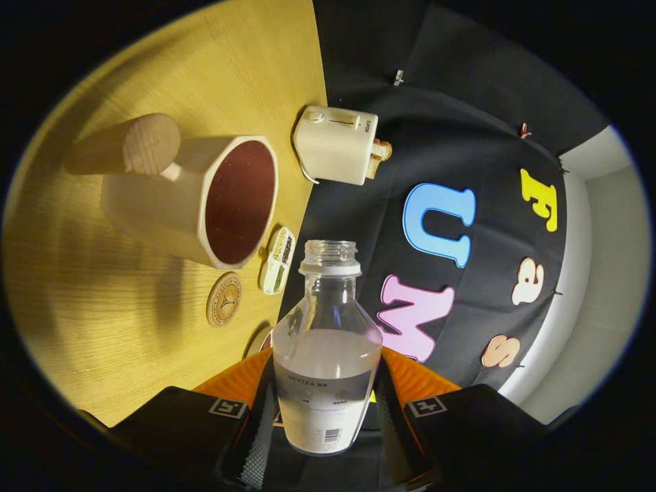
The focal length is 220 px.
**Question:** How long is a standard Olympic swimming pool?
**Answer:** 50 metres

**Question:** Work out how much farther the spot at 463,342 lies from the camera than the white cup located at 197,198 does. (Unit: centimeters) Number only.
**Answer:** 64.2

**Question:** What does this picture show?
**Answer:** It shows a wide-angle view of a gripper holding a clear bottle, with kitchen items on a wooden table and large letters on a black backdrop.

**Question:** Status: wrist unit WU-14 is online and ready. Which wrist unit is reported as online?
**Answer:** The wrist unit reported as online is WU-14.

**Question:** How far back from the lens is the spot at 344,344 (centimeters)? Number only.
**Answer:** 9.7

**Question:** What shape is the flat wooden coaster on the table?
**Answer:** Round

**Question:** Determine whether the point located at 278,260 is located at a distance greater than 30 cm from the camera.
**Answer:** yes

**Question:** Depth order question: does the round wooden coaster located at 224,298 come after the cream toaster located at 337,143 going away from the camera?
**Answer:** no

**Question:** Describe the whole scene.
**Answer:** A gripper holds a clear plastic bottle near a wooden table. On the table are a pale container with a wooden handle, a toaster and a round wooden disc. Colourful letters are fixed to a black cloth behind them.

